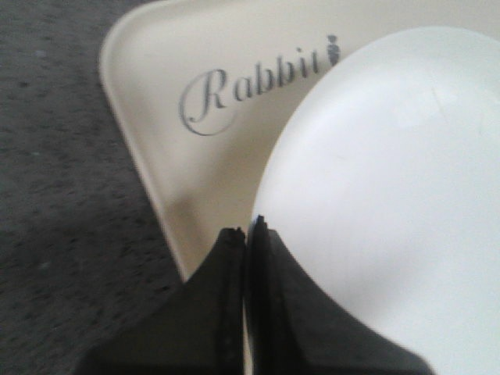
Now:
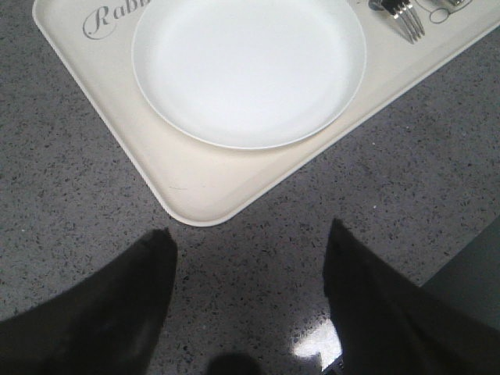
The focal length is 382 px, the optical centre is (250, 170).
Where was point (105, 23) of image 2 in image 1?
[218, 104]
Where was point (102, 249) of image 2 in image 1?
out of view
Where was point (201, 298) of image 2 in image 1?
out of view
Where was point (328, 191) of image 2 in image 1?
out of view
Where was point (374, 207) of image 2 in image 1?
out of view
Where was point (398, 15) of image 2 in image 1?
out of view
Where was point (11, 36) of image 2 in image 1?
[41, 83]
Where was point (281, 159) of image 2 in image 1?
out of view
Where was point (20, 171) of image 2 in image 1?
out of view
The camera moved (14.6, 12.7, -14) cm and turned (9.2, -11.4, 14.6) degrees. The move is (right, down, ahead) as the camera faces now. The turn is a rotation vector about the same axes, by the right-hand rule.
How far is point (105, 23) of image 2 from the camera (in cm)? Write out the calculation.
Match in image 1: (218, 104)
Lens distortion: small
Without the rotation = (218, 104) rotated by (-9.2, 11.4, -14.6) degrees = (286, 166)
Parallax in x = 286 - 105 = 181 px
Pixels from centre = 286 - 250 = 36 px
Depth = (focal length * move right - pixels from centre * move ahead) / parallax = (382 * 14.6 - 36 * (-14)) / 181 = (5577.2 - (-504)) / 181 = 6081.2 / 181 = 33.6 cm
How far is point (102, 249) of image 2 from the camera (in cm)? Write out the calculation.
Match in image 1: out of view, so can't triangulate
Estimated depth ≈ 26.3 cm
